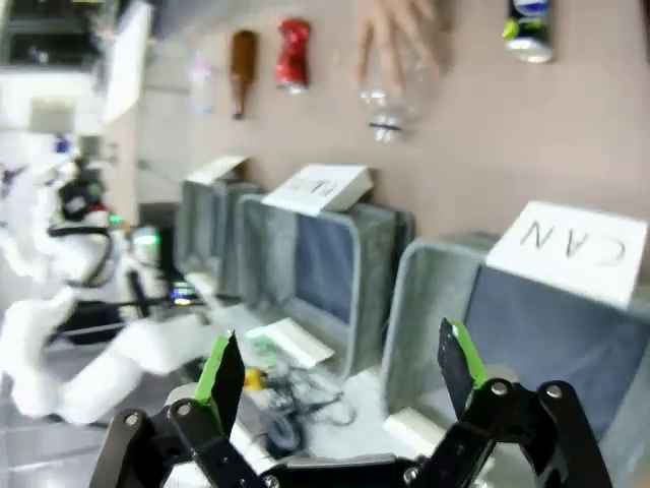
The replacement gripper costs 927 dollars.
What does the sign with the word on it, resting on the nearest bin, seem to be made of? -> It seems to be made of white paper or card.
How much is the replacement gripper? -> 927 dollars
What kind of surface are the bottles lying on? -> A plain, light brownish tabletop.
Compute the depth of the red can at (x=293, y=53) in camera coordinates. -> approx. 555 mm
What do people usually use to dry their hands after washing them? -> A towel
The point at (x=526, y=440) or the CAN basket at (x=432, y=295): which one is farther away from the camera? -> the CAN basket at (x=432, y=295)
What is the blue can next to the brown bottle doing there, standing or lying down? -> The can by the brown bottle is red, not blue.
